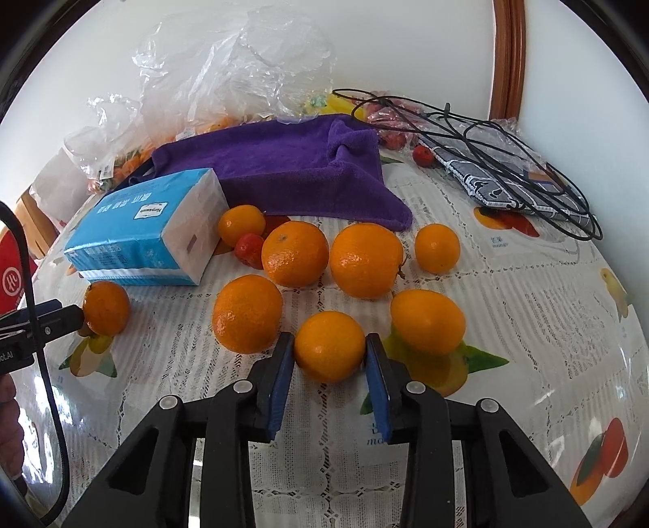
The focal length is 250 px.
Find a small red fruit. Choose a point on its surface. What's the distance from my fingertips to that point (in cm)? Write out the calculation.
Where the fingertips would meet: at (331, 345), depth ≈ 12.9 cm
Small red fruit: at (250, 250), depth ≈ 16.2 cm
Ahead = object depth − fingertip depth = 16.2 − 12.9 = 3.3 cm
Right of the fingertips ≈ -5.4 cm
Down from the fingertips ≈ -5.4 cm
Straight-line distance = √(ahead² + right² + down²) = √(3.3² + (-5.4)² + (-5.4)²) = 8.3 cm
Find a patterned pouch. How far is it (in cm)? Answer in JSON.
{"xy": [478, 182], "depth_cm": 20.3}
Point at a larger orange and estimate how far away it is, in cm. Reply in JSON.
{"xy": [248, 313], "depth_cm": 11.2}
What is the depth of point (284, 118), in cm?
27.5
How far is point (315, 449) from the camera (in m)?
0.093
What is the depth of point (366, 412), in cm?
10.4
